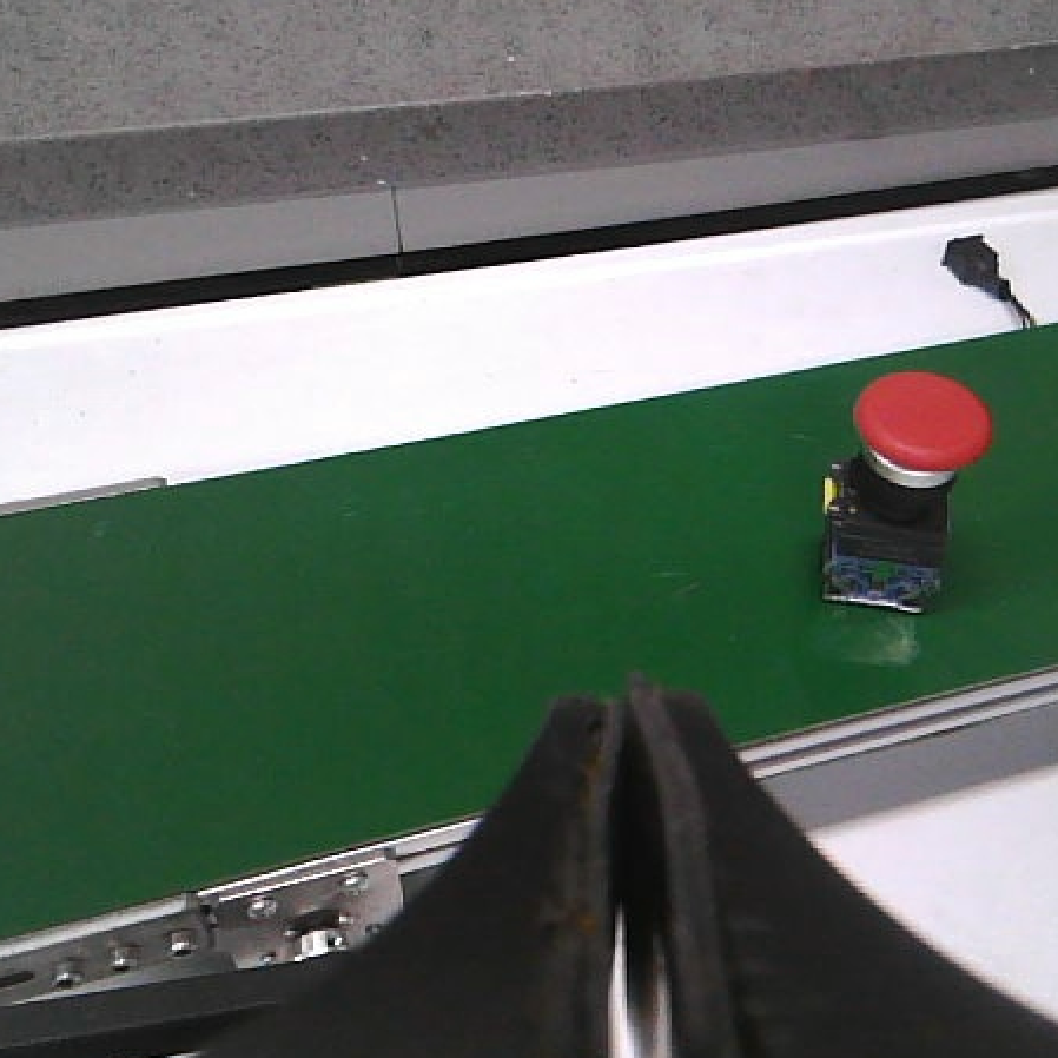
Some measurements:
The true width of the red button at x=922, y=418 is 0.038 metres.
Judging by eye, the red button at x=922, y=418 is 0.341 metres from the camera.
